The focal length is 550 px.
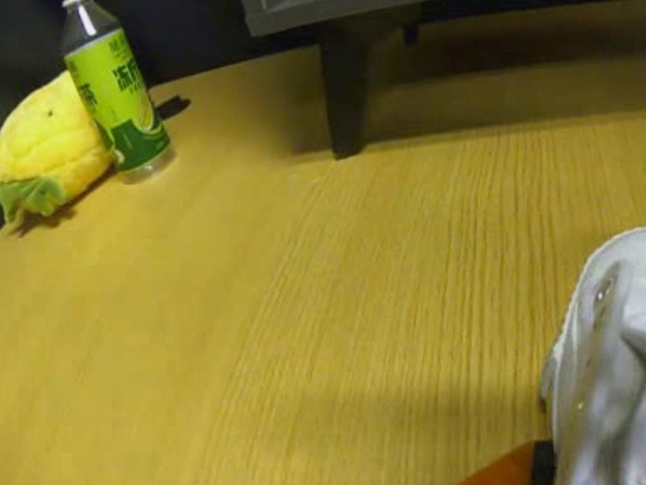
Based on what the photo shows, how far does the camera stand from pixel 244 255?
336mm

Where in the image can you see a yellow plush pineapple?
[49, 145]

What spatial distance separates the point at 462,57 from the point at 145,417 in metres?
0.42

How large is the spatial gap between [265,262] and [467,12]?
45.2 cm

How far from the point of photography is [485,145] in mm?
337

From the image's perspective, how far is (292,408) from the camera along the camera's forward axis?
0.760 ft

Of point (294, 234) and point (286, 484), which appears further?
point (294, 234)

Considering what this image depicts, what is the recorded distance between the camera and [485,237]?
26.8 cm

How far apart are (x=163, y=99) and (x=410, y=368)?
60.5cm

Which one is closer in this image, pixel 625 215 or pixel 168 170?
pixel 625 215

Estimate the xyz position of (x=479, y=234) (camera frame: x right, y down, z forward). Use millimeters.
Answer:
(79, -5, 272)

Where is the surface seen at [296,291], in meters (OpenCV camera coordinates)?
(-0.015, 0.029, 0.291)

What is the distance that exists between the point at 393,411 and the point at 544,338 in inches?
2.78

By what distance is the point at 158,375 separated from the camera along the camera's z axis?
28.4cm

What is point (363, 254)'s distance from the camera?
294 mm

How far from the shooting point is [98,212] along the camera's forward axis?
1.594 ft

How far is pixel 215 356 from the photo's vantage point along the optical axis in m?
0.28

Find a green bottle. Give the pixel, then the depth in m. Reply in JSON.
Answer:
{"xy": [113, 84], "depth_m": 0.468}

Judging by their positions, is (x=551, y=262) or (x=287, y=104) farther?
(x=287, y=104)
